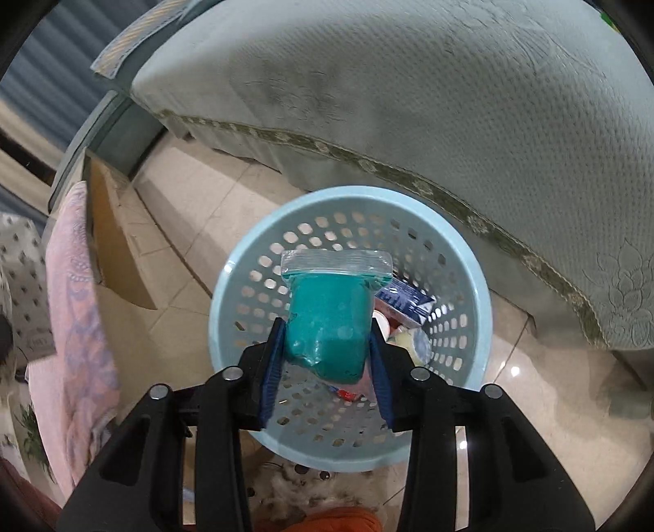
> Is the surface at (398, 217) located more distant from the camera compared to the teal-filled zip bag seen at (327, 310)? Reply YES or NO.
YES
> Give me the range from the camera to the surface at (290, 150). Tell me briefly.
In this image, the depth of the surface at (290, 150) is roughly 409 millimeters.
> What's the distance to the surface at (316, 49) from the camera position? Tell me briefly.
The distance between the lens and the surface at (316, 49) is 161 millimeters.
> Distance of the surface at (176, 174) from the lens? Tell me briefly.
From the viewpoint of this photo, the surface at (176, 174) is 834 millimeters away.
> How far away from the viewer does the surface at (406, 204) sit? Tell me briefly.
The distance from the camera to the surface at (406, 204) is 221 millimeters.
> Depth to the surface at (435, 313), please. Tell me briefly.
The z-distance from the camera to the surface at (435, 313) is 309 millimeters.
